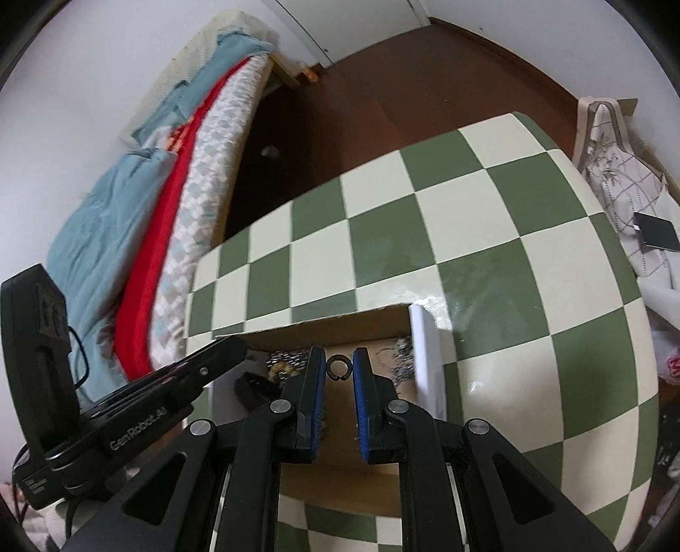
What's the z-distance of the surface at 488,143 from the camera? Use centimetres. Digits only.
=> 20
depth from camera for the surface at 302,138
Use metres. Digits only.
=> 1.17
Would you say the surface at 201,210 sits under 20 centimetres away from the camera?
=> No
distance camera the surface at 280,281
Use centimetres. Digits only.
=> 29
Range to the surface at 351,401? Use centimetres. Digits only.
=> 20
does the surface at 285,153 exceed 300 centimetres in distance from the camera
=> No
